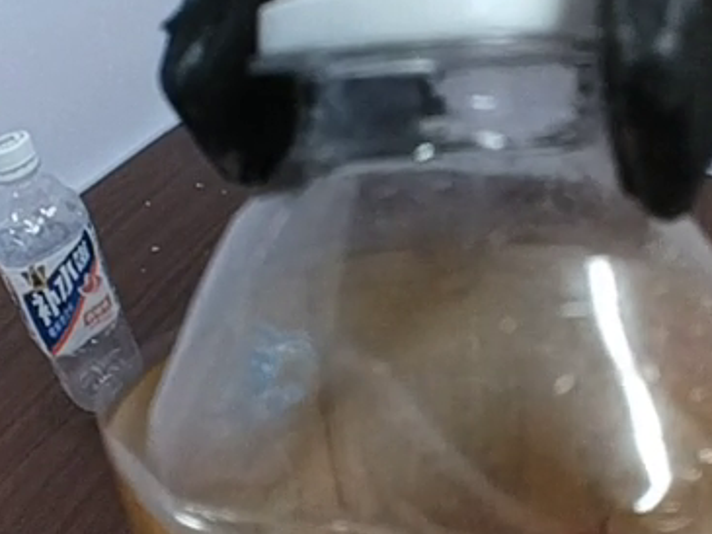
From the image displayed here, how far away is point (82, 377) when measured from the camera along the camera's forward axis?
1.379ft

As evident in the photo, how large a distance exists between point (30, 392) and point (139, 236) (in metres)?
0.202

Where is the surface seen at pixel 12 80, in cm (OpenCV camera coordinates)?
(-36.1, -18.3, 60.1)

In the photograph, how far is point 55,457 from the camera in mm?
412

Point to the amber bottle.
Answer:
(459, 390)

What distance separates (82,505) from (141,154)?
476 mm

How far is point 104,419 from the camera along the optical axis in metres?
0.436

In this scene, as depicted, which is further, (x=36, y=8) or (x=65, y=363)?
(x=36, y=8)

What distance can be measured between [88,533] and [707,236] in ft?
1.809

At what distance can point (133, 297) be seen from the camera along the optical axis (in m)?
0.545

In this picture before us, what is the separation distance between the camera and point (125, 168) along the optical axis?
0.733 meters

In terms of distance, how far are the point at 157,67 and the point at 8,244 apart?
0.498 metres

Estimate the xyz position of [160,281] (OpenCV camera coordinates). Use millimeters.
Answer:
(-171, 14, 558)

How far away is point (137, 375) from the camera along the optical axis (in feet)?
1.518

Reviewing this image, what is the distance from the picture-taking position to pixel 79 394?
43.1cm

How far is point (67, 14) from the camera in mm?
641
